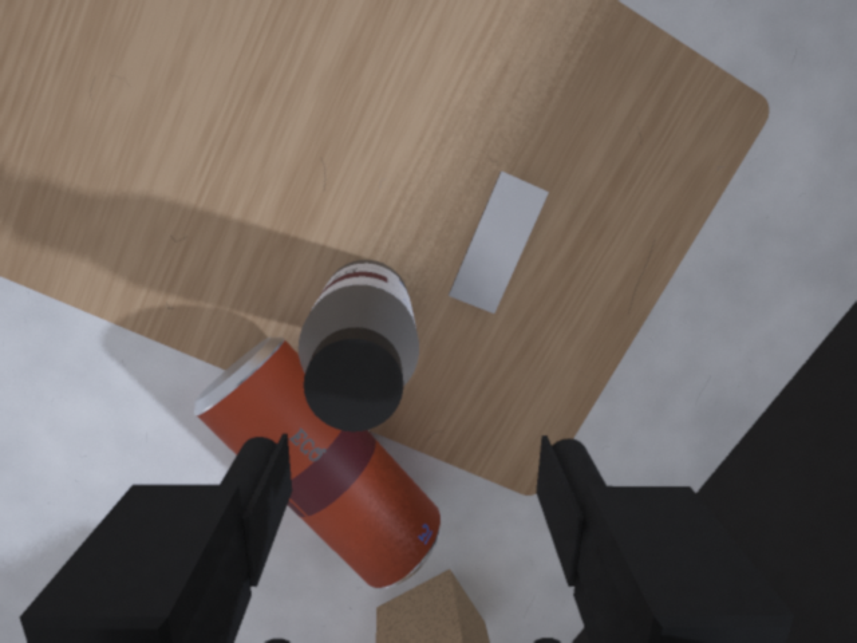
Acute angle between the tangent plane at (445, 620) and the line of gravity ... 0°
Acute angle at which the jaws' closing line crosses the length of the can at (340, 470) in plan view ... 51°
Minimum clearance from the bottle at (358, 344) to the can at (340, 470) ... 1.7cm
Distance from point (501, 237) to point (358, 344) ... 13.6cm
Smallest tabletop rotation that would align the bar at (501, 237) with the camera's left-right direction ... 68°
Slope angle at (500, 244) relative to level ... 0°
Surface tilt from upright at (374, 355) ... 90°
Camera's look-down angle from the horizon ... 75°
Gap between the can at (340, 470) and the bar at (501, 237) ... 7.7cm
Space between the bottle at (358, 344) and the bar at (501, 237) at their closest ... 2.1cm
